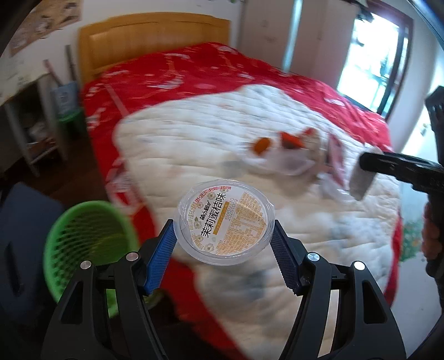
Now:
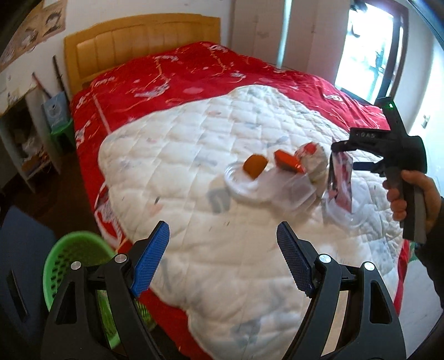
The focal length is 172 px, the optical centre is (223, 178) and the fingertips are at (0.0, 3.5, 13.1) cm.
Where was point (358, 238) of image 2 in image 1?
[352, 213]
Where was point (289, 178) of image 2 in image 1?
[292, 155]
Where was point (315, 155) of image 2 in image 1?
[313, 136]
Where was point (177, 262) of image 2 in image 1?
[191, 221]
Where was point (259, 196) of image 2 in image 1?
[266, 168]
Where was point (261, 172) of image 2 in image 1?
[267, 151]
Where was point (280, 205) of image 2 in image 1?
[284, 173]
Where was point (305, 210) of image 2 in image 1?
[304, 184]
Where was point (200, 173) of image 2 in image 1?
[214, 148]
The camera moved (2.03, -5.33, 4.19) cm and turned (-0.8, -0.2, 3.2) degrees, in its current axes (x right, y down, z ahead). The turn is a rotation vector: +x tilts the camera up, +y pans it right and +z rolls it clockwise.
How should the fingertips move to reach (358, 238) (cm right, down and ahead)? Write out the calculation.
In image 1: (352, 213)
Lens distortion: too large to triangulate
Depth ≈ 21.3 cm
Right of the camera ≈ 23.2 cm
Down from the camera ≈ 10.3 cm
From the fingertips = (right, down, depth) - fingertips = (23.2, 10.3, 21.3) - (0.0, 3.5, 13.1) = (23.2, 6.8, 8.2) cm
If I closed now, would that point be between the fingertips? no
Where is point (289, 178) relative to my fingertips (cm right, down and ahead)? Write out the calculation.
In image 1: (292, 155)
Lens distortion: too large to triangulate
Depth ≈ 22.2 cm
Right of the camera ≈ 9.0 cm
Down from the camera ≈ 0.0 cm
From the fingertips = (right, down, depth) - fingertips = (9.0, 0.0, 22.2) - (0.0, 3.5, 13.1) = (9.0, -3.5, 9.1) cm
If I closed now, would that point be between the fingertips? no
